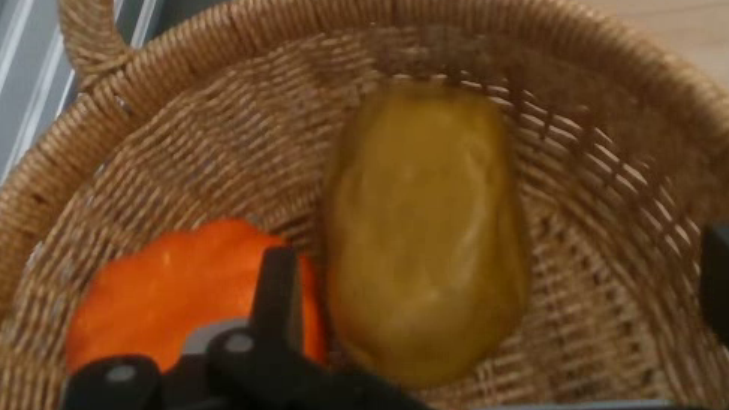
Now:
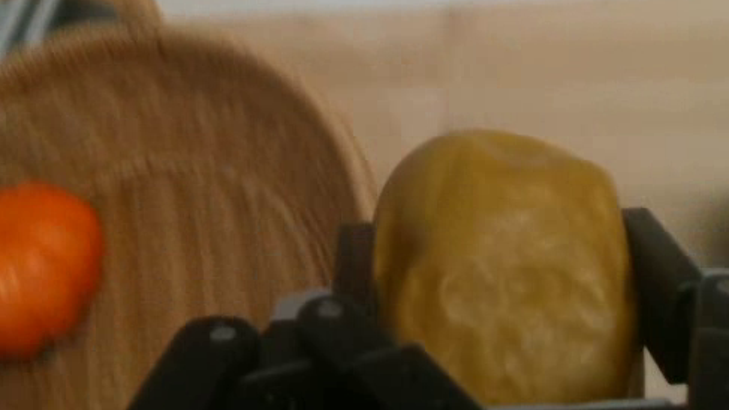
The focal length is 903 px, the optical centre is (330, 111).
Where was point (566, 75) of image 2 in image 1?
out of view
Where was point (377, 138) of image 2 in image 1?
hidden
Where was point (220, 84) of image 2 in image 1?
[483, 53]
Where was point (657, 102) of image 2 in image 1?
out of view
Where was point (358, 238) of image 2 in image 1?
moved
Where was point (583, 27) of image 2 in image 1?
out of view
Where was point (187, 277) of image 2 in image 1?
hidden
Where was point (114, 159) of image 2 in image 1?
[310, 166]
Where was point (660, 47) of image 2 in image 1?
out of view
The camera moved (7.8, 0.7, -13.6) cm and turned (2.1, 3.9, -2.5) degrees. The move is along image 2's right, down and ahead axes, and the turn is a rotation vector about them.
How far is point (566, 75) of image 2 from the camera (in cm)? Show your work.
Match in image 1: out of view, so can't triangulate
Depth by eye: about 42.2 cm
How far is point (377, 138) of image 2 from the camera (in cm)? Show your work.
Match in image 1: hidden, so can't triangulate
Depth by eye: about 43.4 cm
